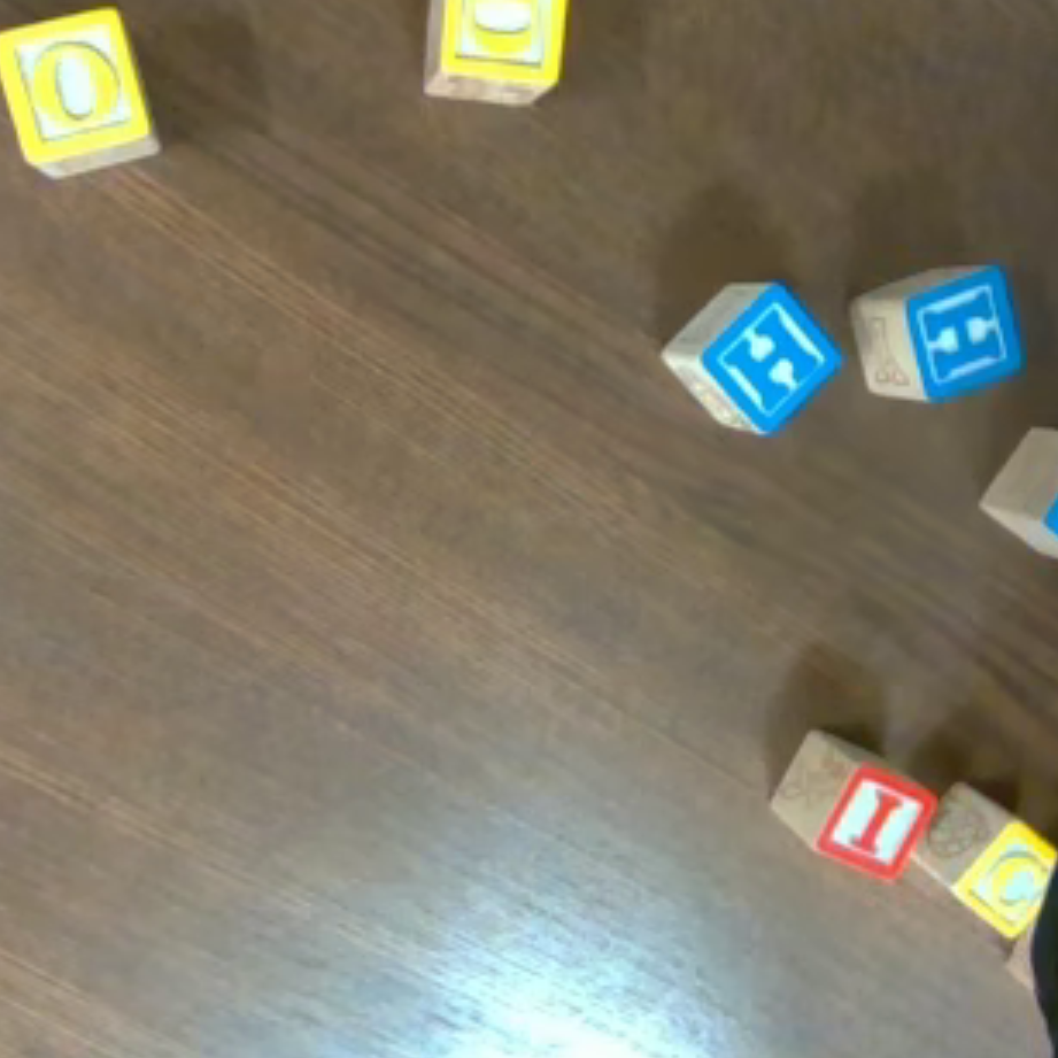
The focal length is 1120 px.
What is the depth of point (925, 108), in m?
0.323
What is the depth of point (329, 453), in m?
0.319
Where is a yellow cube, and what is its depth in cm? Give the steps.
Position in the image: (70, 84)
Edge pixels: (13, 111), (135, 76)
Size in pixels = sqrt((135 - 13)**2 + (111 - 76)**2) = 127 px
Actual size ~ 3.0 cm
Depth = focal length * actual size / size in pixels = 1120 * 3.0 / 127 = 26.5 cm
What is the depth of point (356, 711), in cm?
33.4
